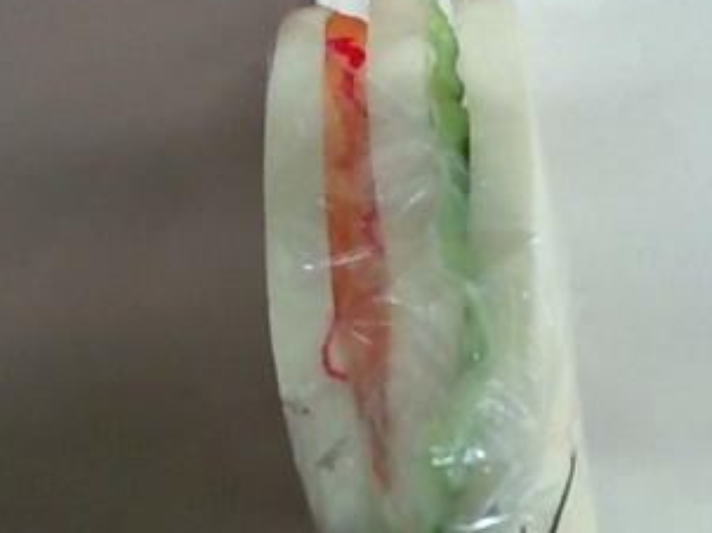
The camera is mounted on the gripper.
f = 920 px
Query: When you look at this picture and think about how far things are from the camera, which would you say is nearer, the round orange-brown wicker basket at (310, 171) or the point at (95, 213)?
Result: I don't see any round orange-brown wicker basket in this image.
Query: Locate the sandwich and estimate the distance from the camera (millimetres).
Result: (409, 326), 142 millimeters
